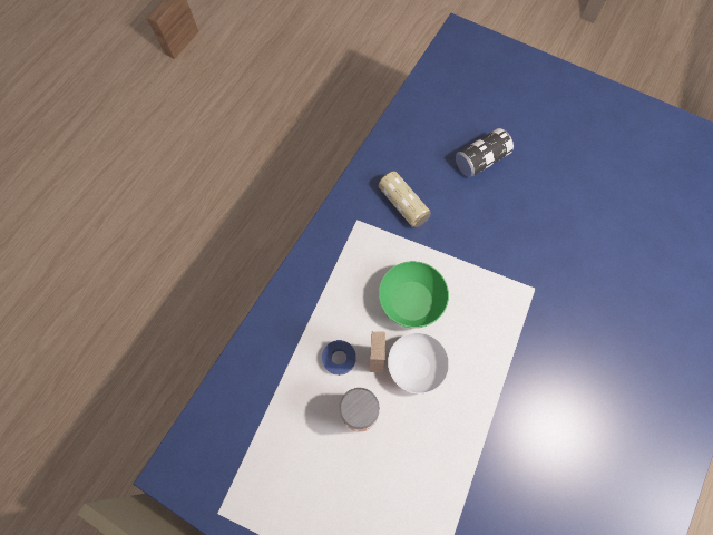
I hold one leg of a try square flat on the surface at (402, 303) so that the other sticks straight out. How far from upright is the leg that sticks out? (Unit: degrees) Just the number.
0
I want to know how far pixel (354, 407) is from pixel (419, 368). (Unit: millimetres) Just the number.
190
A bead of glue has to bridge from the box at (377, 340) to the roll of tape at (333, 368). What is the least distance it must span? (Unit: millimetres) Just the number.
29
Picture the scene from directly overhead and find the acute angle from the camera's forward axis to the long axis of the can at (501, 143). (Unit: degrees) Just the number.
59
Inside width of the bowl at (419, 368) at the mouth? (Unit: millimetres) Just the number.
118
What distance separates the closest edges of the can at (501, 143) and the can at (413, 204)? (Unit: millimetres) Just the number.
133
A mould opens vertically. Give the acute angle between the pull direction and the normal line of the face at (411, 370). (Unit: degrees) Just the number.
1
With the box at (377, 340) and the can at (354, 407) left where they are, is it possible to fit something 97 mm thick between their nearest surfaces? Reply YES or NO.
NO.
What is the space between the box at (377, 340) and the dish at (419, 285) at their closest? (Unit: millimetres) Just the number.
48
